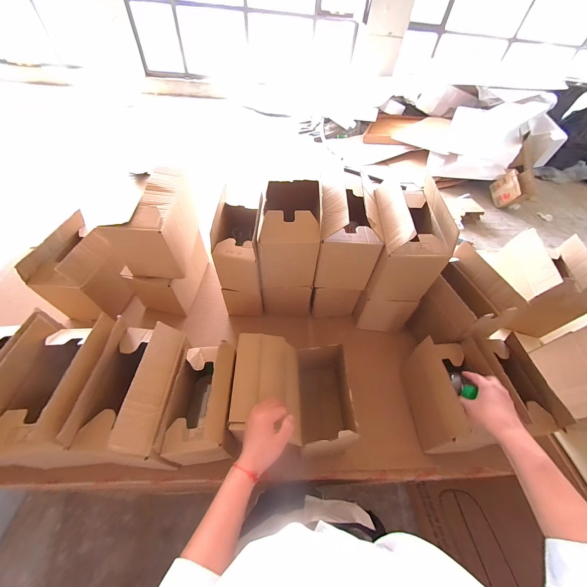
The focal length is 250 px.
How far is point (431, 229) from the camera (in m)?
0.54
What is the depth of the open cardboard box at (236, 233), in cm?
63.9
